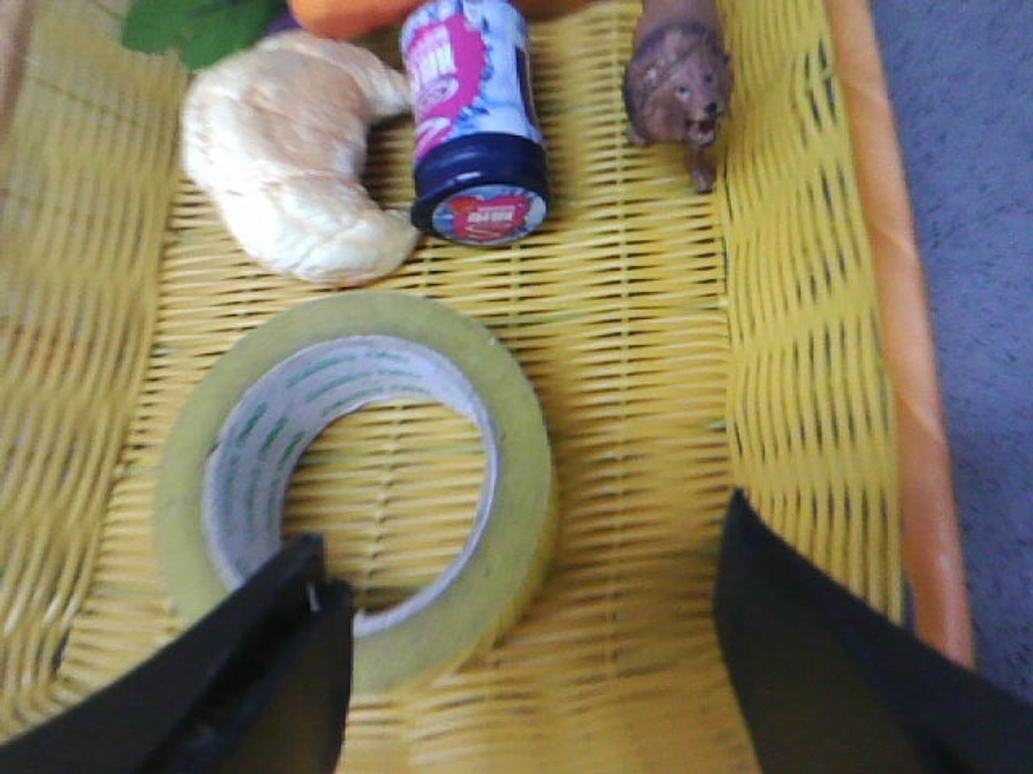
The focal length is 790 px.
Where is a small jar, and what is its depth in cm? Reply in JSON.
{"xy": [478, 165], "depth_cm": 25.9}
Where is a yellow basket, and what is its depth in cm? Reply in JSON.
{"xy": [727, 339], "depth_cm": 27.4}
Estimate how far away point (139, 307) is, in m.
0.299
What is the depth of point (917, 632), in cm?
18.2
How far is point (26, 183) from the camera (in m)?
0.280
